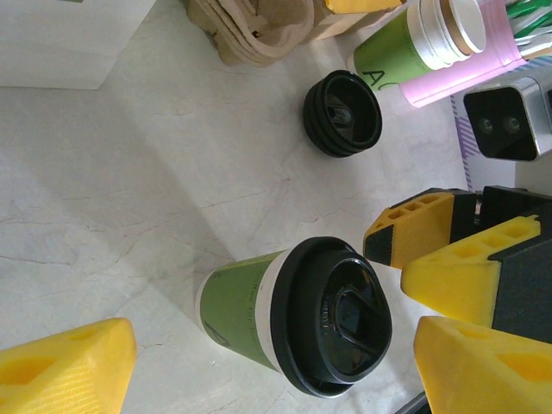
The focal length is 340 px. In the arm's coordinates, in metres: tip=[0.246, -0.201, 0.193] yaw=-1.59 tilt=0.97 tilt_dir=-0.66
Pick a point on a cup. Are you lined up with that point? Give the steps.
Cup: at (250, 310)
Spot straight below the gripper: (98, 317)
Offset right in the image ~ 0.057 m
Offset up in the image ~ 0.004 m
Image right, in the arm's axes = (cos(yaw), sin(yaw)) = (cos(-1.59), sin(-1.59)) = (-0.019, -1.000)
Image up, in the arm's axes = (-sin(yaw), cos(yaw)) = (1.000, -0.019)
Move = offset right * image right + offset up * image up = 0.057 * (-0.019, -1.000) + 0.004 * (1.000, -0.019) = (0.003, -0.057) m
New position = tip + move = (0.246, -0.201) + (0.003, -0.057) = (0.249, -0.258) m
Length of the move = sqrt(0.003**2 + (-0.057)**2) = 0.057 m
Lined up (within 0.02 m)? 0.057 >= 0.02, so no
